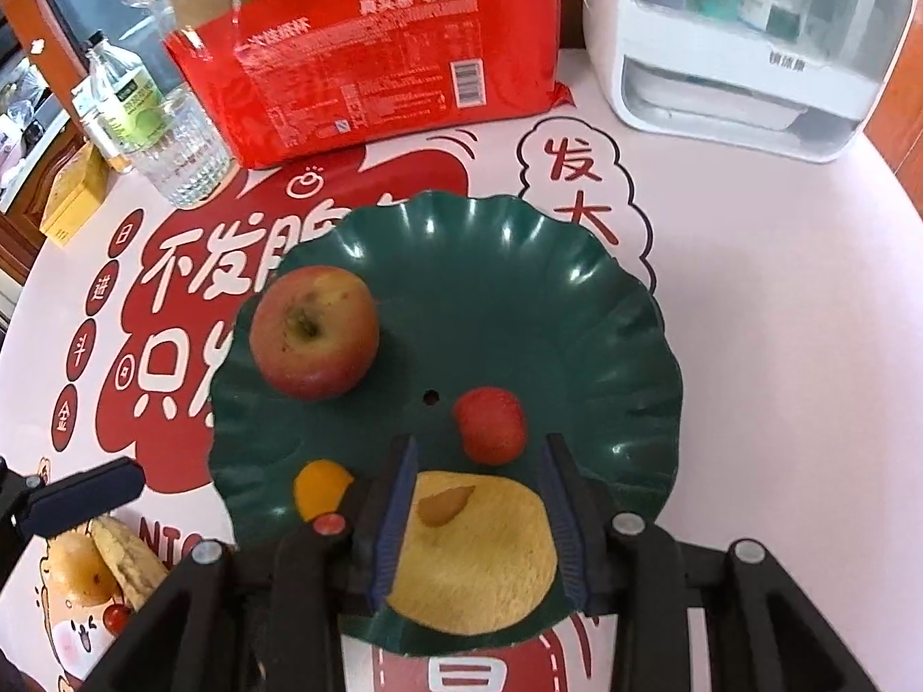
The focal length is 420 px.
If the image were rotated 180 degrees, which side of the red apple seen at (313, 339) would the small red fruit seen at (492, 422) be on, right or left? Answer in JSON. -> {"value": "left"}
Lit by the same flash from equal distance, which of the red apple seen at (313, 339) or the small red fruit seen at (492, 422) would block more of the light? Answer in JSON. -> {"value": "the red apple"}
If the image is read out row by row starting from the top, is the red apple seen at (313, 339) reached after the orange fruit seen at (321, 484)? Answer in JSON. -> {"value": "no"}
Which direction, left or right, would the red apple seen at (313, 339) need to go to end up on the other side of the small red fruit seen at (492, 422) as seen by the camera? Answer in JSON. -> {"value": "right"}
